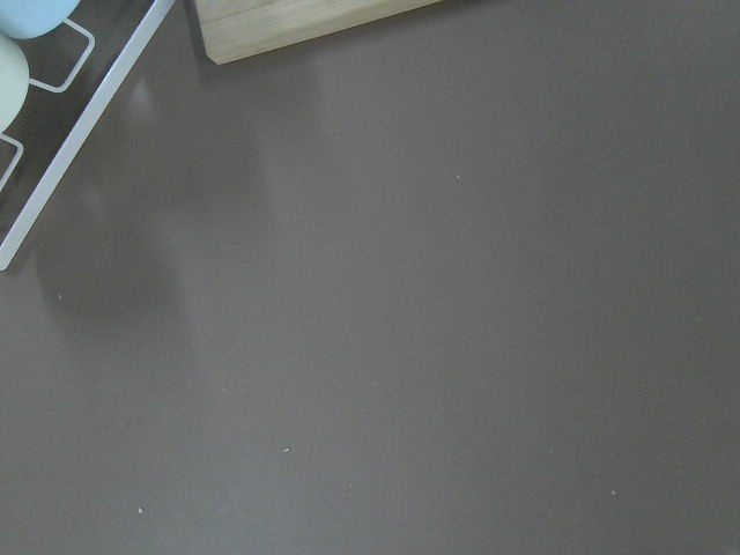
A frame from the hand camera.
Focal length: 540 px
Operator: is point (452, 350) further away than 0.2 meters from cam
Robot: Yes.
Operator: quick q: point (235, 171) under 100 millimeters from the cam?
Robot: No.
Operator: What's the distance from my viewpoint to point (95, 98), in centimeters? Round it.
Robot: About 35 centimeters.
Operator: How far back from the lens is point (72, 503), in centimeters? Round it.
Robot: About 35 centimeters.
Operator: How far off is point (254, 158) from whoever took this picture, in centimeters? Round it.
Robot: About 34 centimeters.
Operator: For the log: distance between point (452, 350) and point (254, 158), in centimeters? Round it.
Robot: About 17 centimeters.
